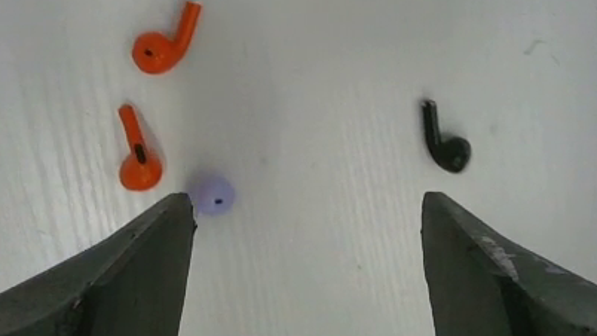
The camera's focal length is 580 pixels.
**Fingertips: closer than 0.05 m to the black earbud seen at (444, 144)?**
Nope

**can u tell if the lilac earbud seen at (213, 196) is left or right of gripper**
left

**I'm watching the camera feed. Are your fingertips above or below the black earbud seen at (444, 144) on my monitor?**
Below

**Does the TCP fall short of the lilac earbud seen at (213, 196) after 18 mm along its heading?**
Yep

